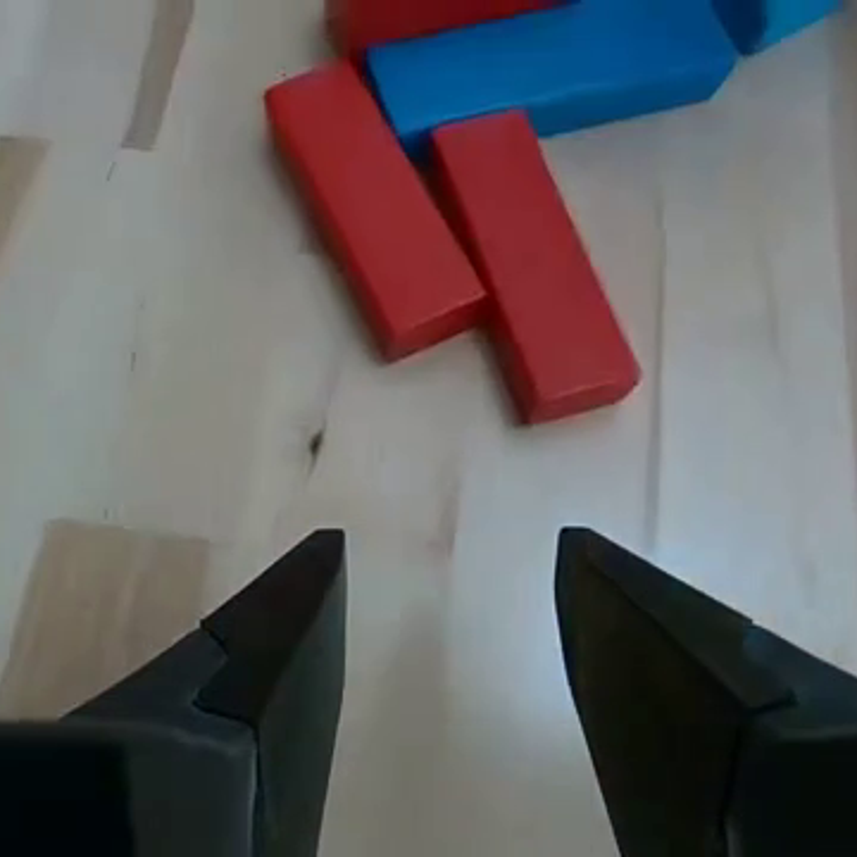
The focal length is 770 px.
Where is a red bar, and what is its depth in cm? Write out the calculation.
Pixel: (560, 341)
Opposite edges: (486, 283), (579, 241)
Span in the image = √((579 - 486)² + (283 - 241)²) = 102 px
Actual span ≈ 2.4 cm
Distance = focal length · actual span / span in the image = 770 · 2.4 / 102 = 18.1 cm
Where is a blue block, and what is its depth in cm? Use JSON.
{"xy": [603, 60], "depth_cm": 19.2}
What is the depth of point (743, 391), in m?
0.178
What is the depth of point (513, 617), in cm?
16.1
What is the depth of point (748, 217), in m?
0.194
